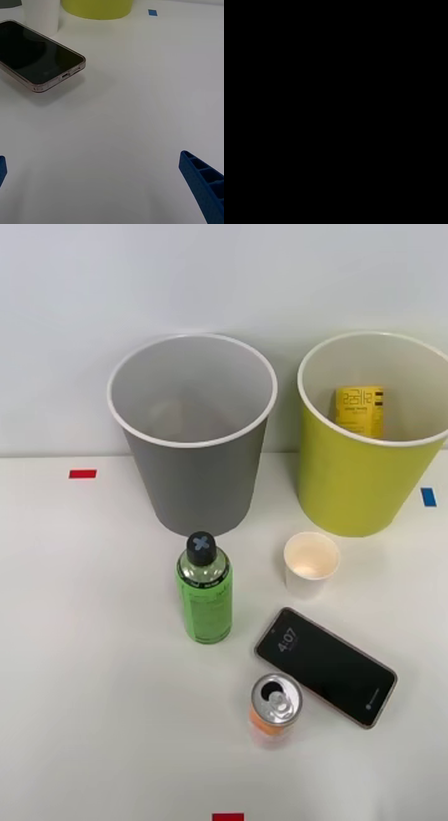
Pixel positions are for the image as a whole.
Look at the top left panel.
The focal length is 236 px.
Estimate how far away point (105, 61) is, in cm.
36.0
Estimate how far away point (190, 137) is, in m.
0.25
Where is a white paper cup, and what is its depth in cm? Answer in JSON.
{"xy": [40, 2], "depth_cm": 35.9}
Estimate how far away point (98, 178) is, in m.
0.21
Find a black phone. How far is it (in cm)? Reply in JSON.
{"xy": [24, 54], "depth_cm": 28.6}
